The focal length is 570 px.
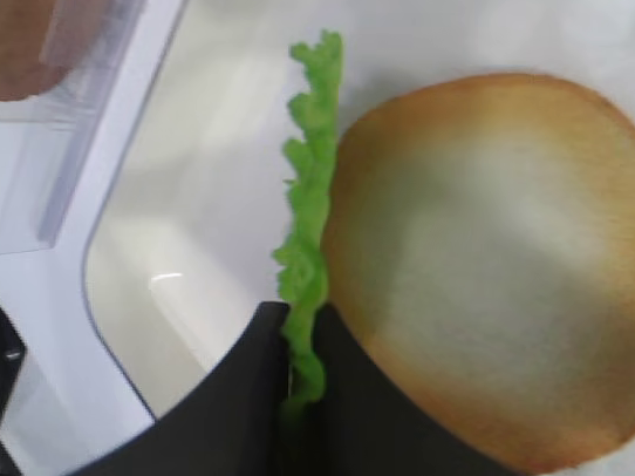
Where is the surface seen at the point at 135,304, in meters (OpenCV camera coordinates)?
(-0.077, 0.028, 0.243)

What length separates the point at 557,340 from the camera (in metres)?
0.131

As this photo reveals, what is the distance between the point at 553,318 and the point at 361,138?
0.065 m

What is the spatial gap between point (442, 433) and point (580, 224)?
7.1 centimetres

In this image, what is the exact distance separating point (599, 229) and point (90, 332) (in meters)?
0.240

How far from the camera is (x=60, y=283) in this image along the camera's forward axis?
11.66 inches

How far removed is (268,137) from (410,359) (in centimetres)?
9.0

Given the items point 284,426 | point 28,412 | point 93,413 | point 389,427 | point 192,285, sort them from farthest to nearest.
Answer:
point 28,412, point 93,413, point 192,285, point 284,426, point 389,427

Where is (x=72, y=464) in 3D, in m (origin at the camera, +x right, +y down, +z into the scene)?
(-0.158, 0.146, 0.375)

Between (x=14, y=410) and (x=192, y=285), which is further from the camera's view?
(x=14, y=410)

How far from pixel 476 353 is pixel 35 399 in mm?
330

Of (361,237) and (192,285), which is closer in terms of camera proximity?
(361,237)

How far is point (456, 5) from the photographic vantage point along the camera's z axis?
5.95 inches

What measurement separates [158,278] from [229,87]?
8.9cm

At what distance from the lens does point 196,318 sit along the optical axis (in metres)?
0.232

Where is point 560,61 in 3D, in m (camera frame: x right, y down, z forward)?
(0.058, -0.042, 0.138)

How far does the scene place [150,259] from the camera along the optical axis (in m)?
0.242

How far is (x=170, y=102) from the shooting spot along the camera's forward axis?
199mm

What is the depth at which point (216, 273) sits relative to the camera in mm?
222

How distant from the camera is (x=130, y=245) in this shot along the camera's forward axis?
0.235m

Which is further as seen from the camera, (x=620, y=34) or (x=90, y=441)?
(x=90, y=441)

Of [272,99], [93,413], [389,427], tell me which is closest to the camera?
[389,427]

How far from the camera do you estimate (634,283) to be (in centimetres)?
12.1
